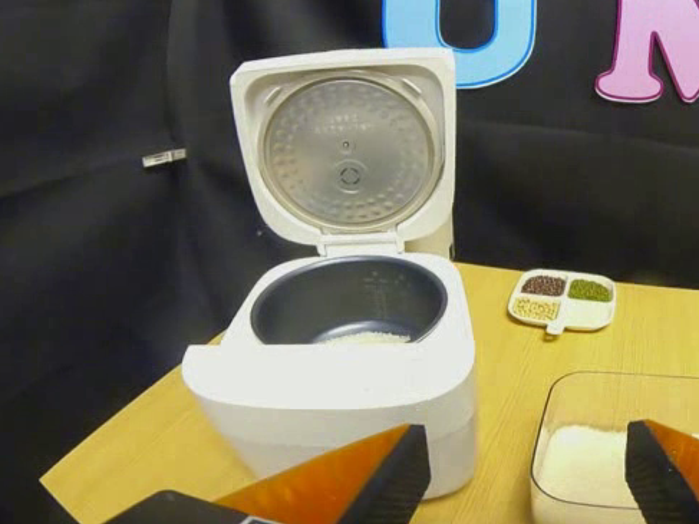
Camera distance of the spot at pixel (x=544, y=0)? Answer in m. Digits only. 0.566
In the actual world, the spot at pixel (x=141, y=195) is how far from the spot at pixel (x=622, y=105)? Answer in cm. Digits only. 95.7
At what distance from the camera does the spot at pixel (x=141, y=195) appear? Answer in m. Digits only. 0.931
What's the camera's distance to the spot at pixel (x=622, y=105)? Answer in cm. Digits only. 57.6
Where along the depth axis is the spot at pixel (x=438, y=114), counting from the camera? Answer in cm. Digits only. 43.1
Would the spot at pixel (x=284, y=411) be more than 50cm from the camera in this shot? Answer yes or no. No.
